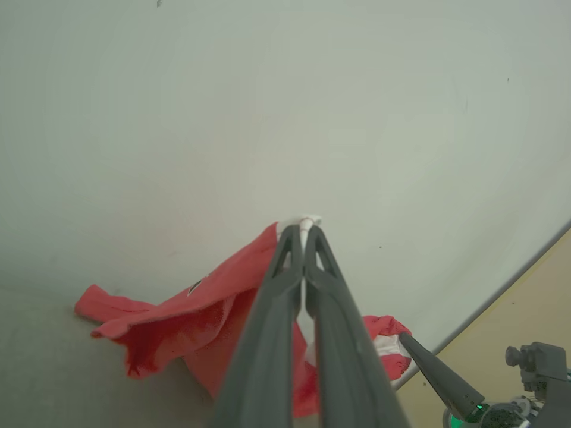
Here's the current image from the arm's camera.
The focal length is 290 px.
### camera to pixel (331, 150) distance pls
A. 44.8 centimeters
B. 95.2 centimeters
A

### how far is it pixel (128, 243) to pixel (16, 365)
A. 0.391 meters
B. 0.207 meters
B

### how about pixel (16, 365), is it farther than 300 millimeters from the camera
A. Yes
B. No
B

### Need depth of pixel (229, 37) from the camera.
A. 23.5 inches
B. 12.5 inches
B

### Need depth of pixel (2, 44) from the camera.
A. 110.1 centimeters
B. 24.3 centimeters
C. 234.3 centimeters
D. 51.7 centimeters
B

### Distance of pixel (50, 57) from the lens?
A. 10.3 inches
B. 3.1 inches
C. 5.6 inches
A

